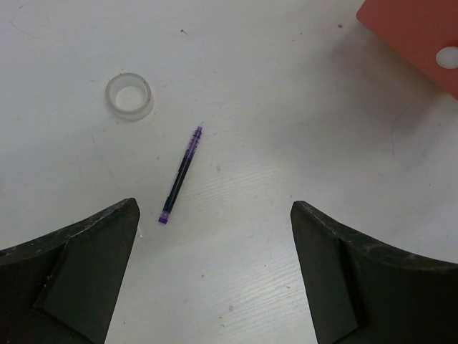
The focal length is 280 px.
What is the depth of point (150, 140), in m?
0.32
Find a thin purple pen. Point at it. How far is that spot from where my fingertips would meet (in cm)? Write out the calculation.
Where the fingertips would meet: pixel (213, 206), depth ≈ 14.9 cm
Thin purple pen: pixel (193, 145), depth ≈ 31.8 cm
Forward = object depth - fingertip depth = 31.8 - 14.9 = 16.9 cm
Right of the fingertips ≈ -2.9 cm
Down from the fingertips ≈ -5.0 cm
Straight-line distance = √(forward² + right² + down²) = √(16.9² + (-2.9)² + (-5.0)²) = 17.9 cm
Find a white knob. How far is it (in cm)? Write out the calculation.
Position in the image: (446, 54)
Edge pixels: (446, 47), (446, 68)
Apparent size = 68 - 47 = 21 px
Real size ≈ 1.8 cm
Distance from the camera = focal length · real size / apparent size = 280 · 1.8 / 21 = 24.0 cm
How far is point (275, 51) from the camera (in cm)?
35.4
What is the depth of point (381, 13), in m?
0.26
